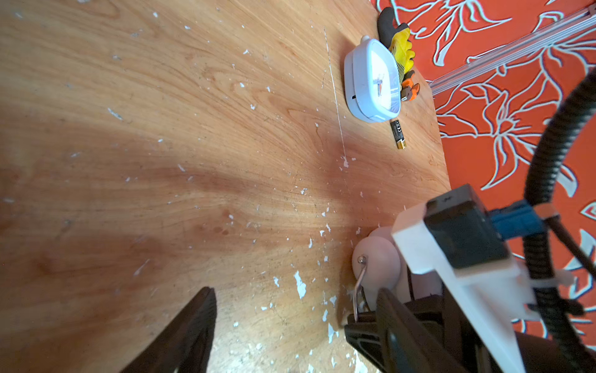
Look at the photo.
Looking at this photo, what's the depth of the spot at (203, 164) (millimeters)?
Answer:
134 millimeters.
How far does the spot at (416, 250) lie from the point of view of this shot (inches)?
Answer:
4.0 inches.
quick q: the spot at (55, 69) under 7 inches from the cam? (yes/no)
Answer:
Yes.
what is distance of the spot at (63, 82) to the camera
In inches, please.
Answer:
3.8 inches.
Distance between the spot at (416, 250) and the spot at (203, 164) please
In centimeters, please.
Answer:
13.0 centimeters.
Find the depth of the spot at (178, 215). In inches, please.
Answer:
4.7 inches.
